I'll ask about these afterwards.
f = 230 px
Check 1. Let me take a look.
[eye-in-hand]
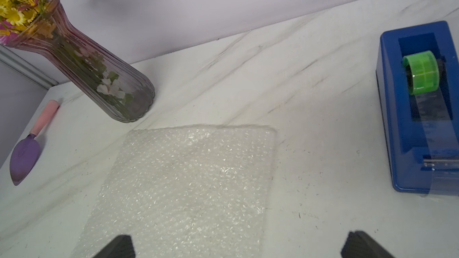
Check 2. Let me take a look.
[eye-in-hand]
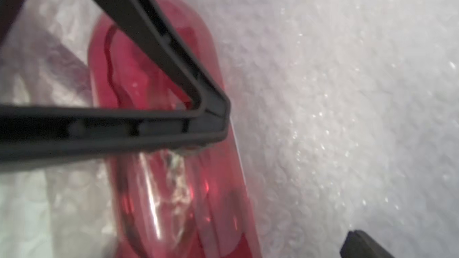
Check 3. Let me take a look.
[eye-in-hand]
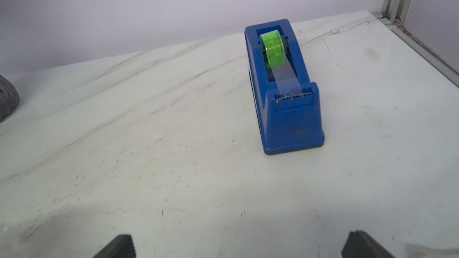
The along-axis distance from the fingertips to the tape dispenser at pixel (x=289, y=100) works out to 118 millimetres.
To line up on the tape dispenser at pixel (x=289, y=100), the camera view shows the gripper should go up.
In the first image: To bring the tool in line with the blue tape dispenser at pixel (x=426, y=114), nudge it right.
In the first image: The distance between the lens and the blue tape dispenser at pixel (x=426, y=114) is 198 millimetres.
